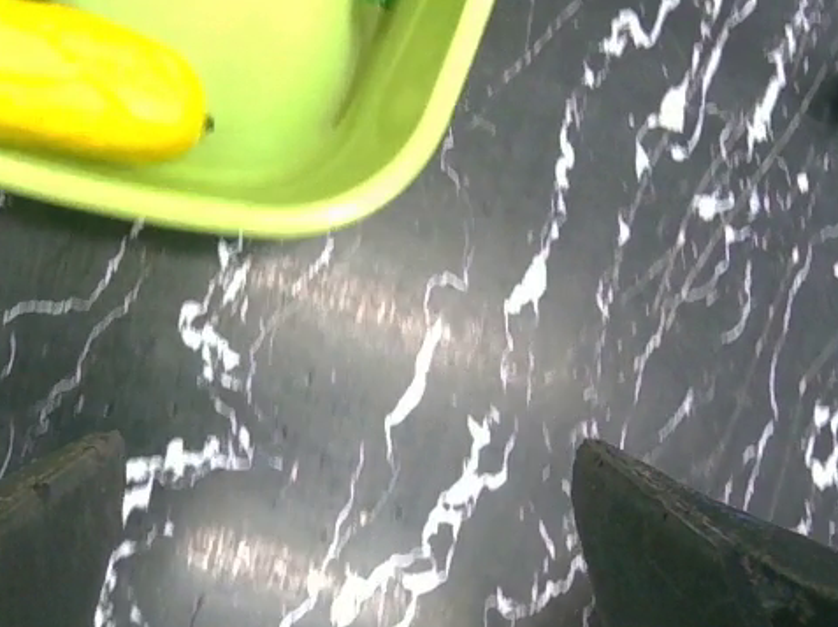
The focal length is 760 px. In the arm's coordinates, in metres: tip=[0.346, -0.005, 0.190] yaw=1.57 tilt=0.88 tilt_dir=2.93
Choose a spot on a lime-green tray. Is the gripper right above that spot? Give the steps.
Lime-green tray: at (329, 209)
Going straight down, the gripper lands at: (250, 397)
Gap right in the picture: about 0.016 m
Gap up in the picture: about 0.065 m
Picture right, in the arm's axes = (cos(yaw), sin(yaw)) = (cos(1.57), sin(1.57)) = (0.001, 1.000)
Picture up, in the arm's axes = (-sin(yaw), cos(yaw)) = (-1.000, 0.001)
Move = gap right * picture right + gap up * picture up = 0.016 * (0.001, 1.000) + 0.065 * (-1.000, 0.001) = (-0.065, 0.016) m
Target = tip + move = (0.346, -0.005) + (-0.065, 0.016) = (0.281, 0.011) m
Distance to move = sqrt((-0.065)^2 + 0.016^2) = 0.067 m
Lined up (within 0.02 m)? 0.067 >= 0.02, so no
